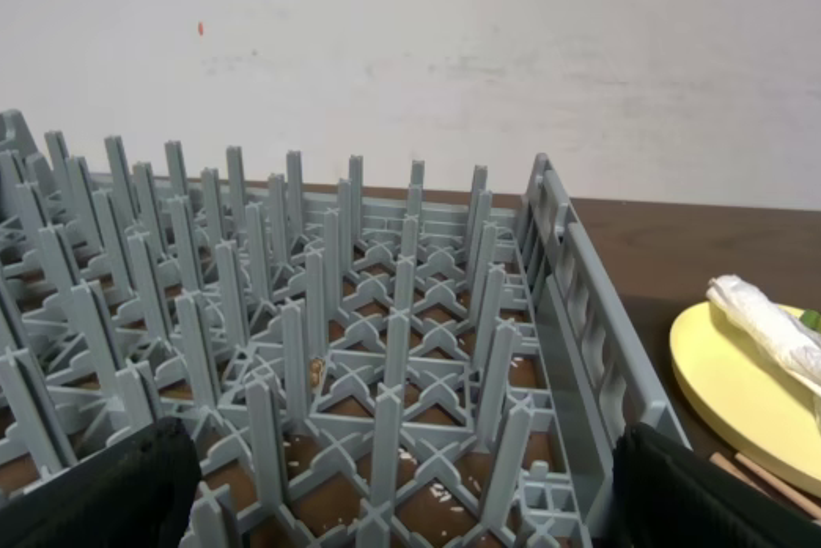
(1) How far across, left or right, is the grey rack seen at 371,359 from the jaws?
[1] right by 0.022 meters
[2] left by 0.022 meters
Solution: 2
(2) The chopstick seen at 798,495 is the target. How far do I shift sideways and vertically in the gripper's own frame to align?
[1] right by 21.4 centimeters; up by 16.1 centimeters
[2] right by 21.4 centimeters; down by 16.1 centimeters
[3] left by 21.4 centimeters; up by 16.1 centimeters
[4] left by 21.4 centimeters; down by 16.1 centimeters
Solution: 2
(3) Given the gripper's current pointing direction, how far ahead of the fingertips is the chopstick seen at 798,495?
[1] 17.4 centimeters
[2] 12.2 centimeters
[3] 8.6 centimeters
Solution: 2
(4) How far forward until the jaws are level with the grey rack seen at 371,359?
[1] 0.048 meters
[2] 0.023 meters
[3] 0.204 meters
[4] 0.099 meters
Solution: 3
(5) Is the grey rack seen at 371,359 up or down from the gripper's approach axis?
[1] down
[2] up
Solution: 1
